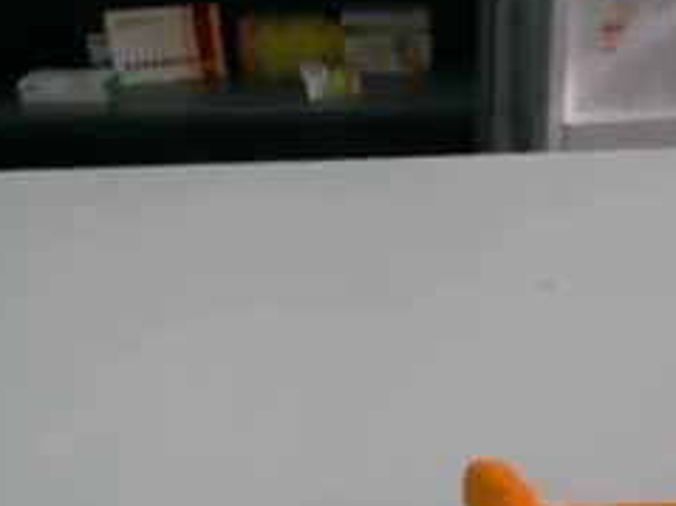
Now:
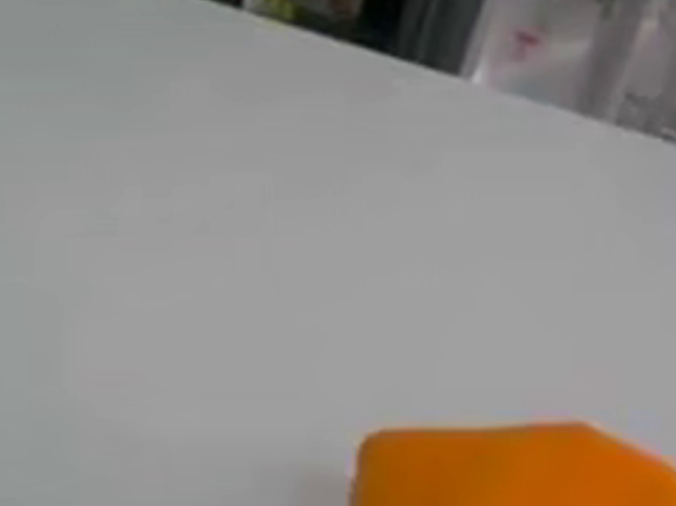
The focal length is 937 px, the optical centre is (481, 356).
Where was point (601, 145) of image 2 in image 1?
out of view
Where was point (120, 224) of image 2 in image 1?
out of view
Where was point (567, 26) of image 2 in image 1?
out of view
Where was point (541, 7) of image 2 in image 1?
out of view
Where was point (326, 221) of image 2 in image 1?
out of view
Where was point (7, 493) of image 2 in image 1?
out of view
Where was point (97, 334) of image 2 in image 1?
out of view
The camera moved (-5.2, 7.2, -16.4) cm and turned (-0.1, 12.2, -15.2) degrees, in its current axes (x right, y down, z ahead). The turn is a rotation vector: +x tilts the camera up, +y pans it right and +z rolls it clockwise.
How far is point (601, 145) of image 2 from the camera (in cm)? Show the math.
Match in image 1: out of view, so can't triangulate
Estimated depth ≈ 58.6 cm
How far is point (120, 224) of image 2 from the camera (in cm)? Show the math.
Match in image 1: out of view, so can't triangulate
Estimated depth ≈ 33.7 cm
